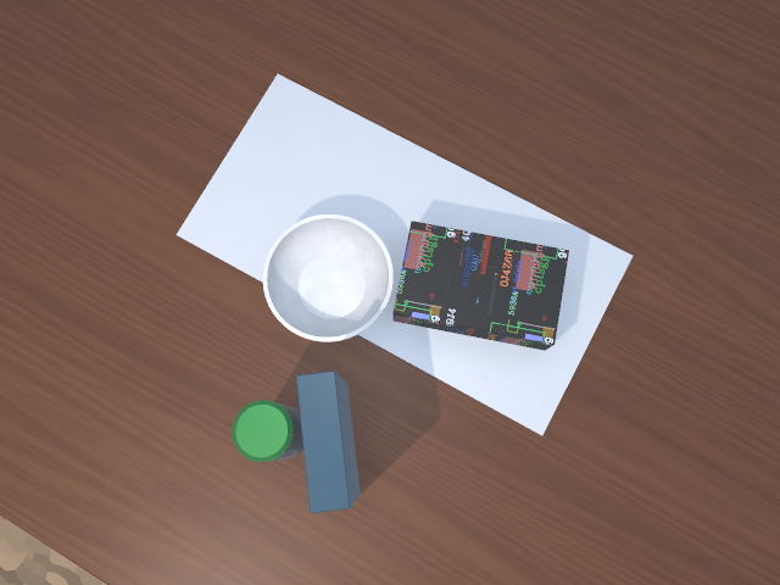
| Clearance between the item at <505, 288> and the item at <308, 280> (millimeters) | 6 millimetres |
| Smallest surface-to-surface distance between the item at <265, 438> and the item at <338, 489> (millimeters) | 11 millimetres |
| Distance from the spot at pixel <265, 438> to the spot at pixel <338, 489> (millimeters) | 82 millimetres |
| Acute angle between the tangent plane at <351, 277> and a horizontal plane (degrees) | 0° |
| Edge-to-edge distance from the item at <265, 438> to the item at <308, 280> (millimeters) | 69 millimetres |
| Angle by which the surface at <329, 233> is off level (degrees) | 56° |
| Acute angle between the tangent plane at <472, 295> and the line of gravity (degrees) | 90° |
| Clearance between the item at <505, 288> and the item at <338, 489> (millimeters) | 83 millimetres |
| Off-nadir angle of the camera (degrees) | 12° |
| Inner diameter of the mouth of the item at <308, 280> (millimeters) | 124 millimetres |
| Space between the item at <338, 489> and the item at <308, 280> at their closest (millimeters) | 41 millimetres |
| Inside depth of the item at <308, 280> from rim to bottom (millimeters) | 44 millimetres |
